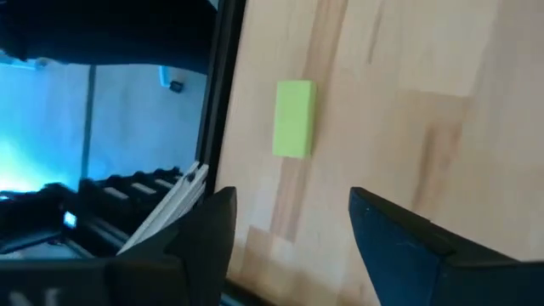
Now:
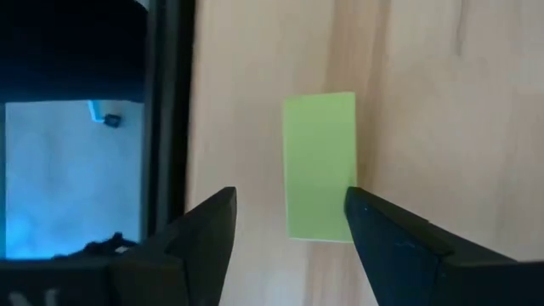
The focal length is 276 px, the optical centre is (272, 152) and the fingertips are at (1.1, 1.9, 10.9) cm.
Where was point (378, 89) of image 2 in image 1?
[328, 80]
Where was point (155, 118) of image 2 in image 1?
[212, 88]
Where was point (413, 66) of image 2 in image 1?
[347, 69]
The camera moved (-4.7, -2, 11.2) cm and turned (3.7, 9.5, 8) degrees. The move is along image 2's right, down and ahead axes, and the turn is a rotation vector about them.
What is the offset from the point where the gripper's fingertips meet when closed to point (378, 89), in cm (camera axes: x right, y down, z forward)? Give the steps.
Same point in image 1: (328, 80)
Lens distortion: small
Without the rotation = (328, 80) rotated by (-3.7, -9.5, -8) degrees = (272, 96)
Parallax in x = 272 - 378 = -106 px
Pixels from centre = 272 - 272 = 0 px
Depth = (focal length · move right - pixels from centre · move ahead) / parallax = (276 · (-4.7) - 0 · 11.2) / (-106) = (-1297.2 - 0) / (-106) = -1297.2 / (-106) = 12.2 cm
Right of the camera = (x - centre x) · depth / focal length = (378 - 272) · 12.2 / 276 = 4.7 cm
Down from the camera = (y - centre y) · depth / focal length = (89 - 152) · 12.2 / 276 = -2.8 cm
Offset = (right, down, depth) - fingertips = (4.7, -2.8, 12.2) - (1.1, 1.9, 10.9) = (3.6, -4.7, 1.3) cm
Between the fingers? no
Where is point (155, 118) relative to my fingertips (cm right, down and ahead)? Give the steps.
Same point in image 1: (212, 88)
Lens distortion: small
Without the rotation = (212, 88) rotated by (-3.7, -9.5, -8) degrees = (155, 116)
Parallax in y = 116 - 118 = -2 px, too small to triangulate
Depth by eye ≈ 16.0 cm
Right of the camera = (x - centre x) · depth / focal length = (155 - 272) · 16.0 / 276 = -6.8 cm
Down from the camera = (y - centre y) · depth / focal length = (118 - 152) · 16.0 / 276 = -2.0 cm
Offset = (right, down, depth) - fingertips = (-6.8, -2.0, 16.0) - (1.1, 1.9, 10.9) = (-7.9, -3.9, 5.1) cm
Between the fingers? no
